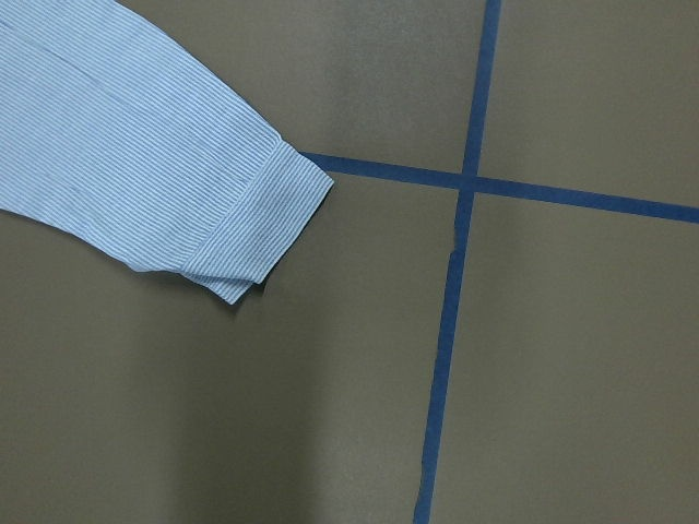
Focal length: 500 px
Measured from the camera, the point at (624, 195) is 32.4 cm away.
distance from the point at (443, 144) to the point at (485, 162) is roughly 2.9 cm
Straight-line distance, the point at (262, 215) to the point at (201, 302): 6.8 cm.
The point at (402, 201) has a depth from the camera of 32.5 cm.
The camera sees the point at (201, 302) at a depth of 32.4 cm.
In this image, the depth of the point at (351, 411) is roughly 32.0 cm.
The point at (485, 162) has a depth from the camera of 32.5 cm.
